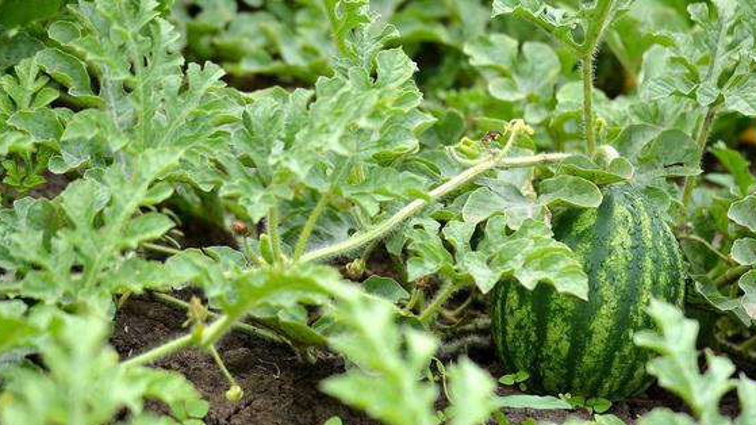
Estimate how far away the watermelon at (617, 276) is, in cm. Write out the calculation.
Endpoints: (613, 185), (612, 401)
True size ≈ 21.8 cm
Apparent size = √((613 - 612)² + (401 - 185)²) = 216 px
Focal length ≈ 3270 px
Distance = focal length × true size / apparent size = 3270 × 21.8 / 216 = 330.0 cm
